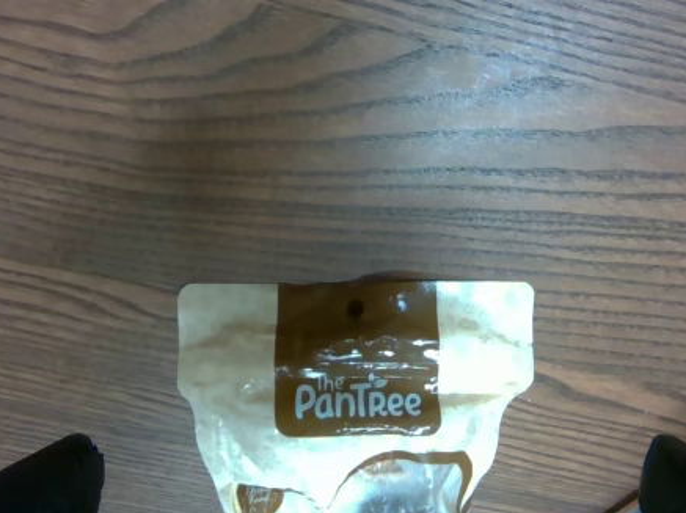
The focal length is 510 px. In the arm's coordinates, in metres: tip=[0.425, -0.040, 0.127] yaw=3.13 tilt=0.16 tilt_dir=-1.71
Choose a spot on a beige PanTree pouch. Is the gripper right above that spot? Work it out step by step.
Beige PanTree pouch: at (352, 378)
Where the gripper would land: (355, 271)
Offset right in the image: about -0.002 m
Offset up in the image: about -0.041 m
Image right, in the arm's axes = (cos(yaw), sin(yaw)) = (cos(3.13), sin(3.13)) = (-1.000, 0.012)
Image up, in the arm's axes = (-sin(yaw), cos(yaw)) = (-0.012, -1.000)
Move = offset right * image right + offset up * image up = -0.002 * (-1.000, 0.012) + (-0.041) * (-0.012, -1.000) = (0.002, 0.041) m
New position = tip + move = (0.425, -0.040) + (0.002, 0.041) = (0.427, 0.001) m
Distance to move = sqrt(0.002^2 + 0.041^2) = 0.041 m
Lined up (within 0.02 m)? 0.041 >= 0.02, so no
